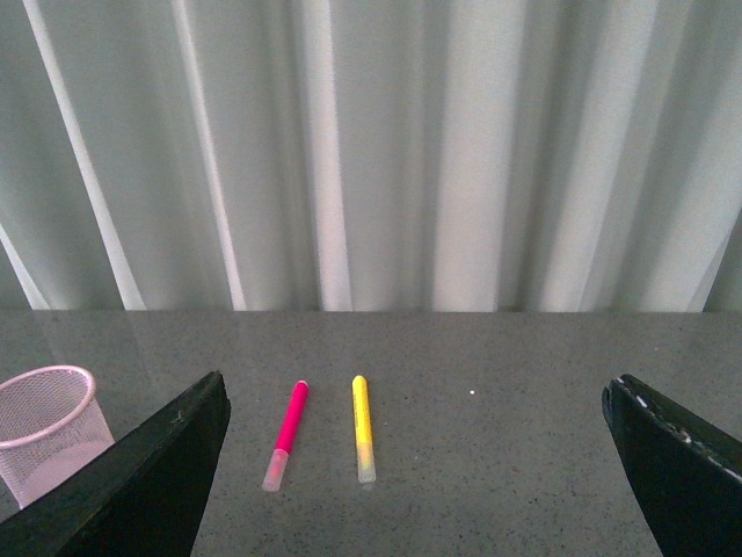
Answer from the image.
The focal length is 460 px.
delta to the pink pen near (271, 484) (gripper frame): 9.8 centimetres to the left, 29.2 centimetres down and 19.1 centimetres forward
